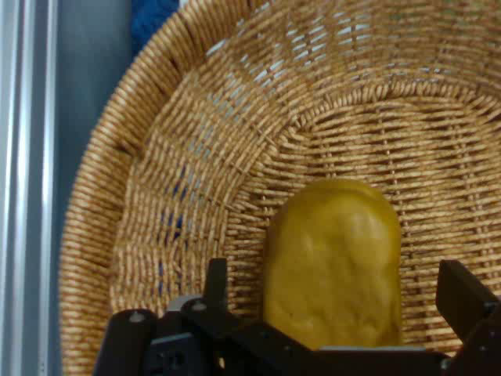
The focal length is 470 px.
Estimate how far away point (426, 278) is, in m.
0.223
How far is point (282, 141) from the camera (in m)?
0.254
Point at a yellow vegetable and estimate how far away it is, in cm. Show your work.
Position in the image: (337, 262)
Edges: (264, 264), (399, 263)
Apparent size = sqrt((399 - 264)^2 + (264 - 263)^2) = 135 px
True size ≈ 5.4 cm
Distance from the camera = focal length * true size / apparent size = 470 * 5.4 / 135 = 18.8 cm
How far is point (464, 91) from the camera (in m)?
0.237
